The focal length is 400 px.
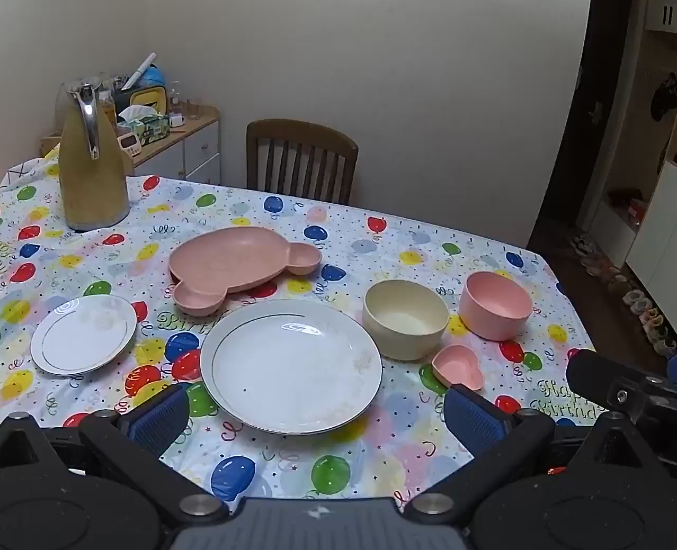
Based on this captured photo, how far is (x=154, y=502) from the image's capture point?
5.7cm

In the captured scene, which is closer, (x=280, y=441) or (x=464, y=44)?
(x=280, y=441)

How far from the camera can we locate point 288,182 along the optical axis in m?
1.472

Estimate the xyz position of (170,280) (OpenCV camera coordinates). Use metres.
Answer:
(-0.244, 0.007, 0.543)

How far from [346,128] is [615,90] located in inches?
98.22

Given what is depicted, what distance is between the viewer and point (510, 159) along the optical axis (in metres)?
1.325

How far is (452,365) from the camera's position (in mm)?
484

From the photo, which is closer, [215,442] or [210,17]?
[215,442]

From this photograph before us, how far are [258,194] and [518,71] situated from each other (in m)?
1.024

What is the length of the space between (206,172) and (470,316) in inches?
44.75

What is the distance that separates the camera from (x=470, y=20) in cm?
108.4

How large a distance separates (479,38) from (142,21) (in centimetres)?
122.3

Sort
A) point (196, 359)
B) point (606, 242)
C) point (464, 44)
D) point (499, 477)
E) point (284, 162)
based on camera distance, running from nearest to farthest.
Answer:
point (499, 477), point (196, 359), point (464, 44), point (284, 162), point (606, 242)

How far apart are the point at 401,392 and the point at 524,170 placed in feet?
3.991

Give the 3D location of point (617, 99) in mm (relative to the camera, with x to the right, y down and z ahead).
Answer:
(2172, -1379, 2283)

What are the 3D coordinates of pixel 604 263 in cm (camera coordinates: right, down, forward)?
(190.6, -10.1, 238.0)

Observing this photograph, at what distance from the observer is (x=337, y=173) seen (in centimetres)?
135.1

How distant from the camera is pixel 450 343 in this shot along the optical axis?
51.8 cm

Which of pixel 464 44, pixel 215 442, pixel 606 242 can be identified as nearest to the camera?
pixel 215 442

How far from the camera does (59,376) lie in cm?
36.8

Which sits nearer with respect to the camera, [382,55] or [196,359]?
[196,359]

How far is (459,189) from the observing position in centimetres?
141.9

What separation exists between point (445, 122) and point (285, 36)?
0.634m
